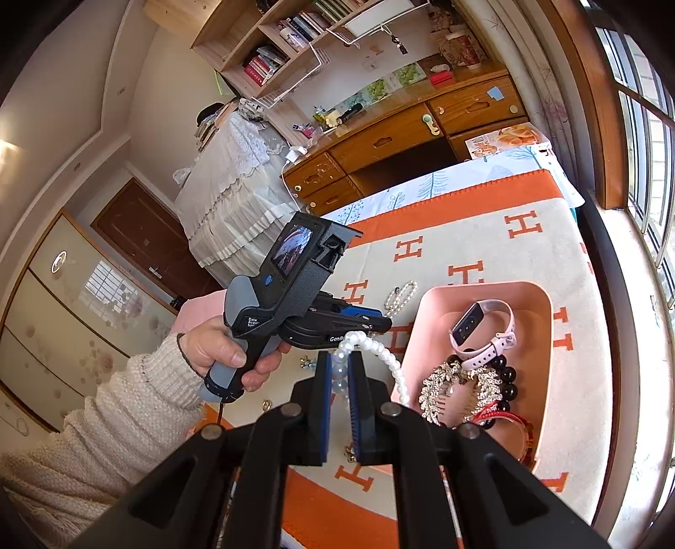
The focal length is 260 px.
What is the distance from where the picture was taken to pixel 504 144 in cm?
51.6

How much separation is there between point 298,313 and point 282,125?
57.80 inches

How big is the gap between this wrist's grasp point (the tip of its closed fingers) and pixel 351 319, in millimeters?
119

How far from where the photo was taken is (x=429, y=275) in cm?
31.9

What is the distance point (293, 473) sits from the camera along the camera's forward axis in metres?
0.258

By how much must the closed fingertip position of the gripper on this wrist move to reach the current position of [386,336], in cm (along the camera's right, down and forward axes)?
(5.7, 1.8, 17.7)

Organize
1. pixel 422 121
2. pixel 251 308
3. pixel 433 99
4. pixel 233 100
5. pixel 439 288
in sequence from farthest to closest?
1. pixel 233 100
2. pixel 422 121
3. pixel 433 99
4. pixel 439 288
5. pixel 251 308

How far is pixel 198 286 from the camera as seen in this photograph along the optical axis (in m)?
3.089

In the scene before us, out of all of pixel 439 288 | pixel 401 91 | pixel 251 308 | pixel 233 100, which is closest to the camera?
pixel 251 308

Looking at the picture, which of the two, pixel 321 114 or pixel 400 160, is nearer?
pixel 400 160

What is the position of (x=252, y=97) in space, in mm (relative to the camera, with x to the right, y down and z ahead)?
(-478, -1079, 1079)

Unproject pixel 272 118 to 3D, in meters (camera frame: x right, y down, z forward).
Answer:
(-0.379, -0.992, 1.207)

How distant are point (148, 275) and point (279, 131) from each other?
2.556 metres

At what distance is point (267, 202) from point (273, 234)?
24.8 centimetres

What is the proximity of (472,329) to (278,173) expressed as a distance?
1430 mm

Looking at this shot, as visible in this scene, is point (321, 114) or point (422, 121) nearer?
point (422, 121)

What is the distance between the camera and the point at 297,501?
8.94 inches

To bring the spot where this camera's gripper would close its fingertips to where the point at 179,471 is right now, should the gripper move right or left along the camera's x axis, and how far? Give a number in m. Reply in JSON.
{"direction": "left", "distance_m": 0.044}

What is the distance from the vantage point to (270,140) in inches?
50.62

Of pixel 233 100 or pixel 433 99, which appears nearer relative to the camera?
pixel 433 99

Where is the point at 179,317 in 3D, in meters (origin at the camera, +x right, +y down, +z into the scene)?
(-1.291, 0.210, 1.802)

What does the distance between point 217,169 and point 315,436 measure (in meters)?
1.808

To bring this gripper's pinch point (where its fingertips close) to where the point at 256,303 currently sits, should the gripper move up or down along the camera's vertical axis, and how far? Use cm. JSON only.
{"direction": "up", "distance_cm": 2.7}

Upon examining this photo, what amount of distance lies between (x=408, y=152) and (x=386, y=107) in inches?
8.64

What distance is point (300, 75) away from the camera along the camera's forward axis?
1.105 meters

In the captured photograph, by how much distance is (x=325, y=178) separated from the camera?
1.163m

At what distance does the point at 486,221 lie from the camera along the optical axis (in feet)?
0.993
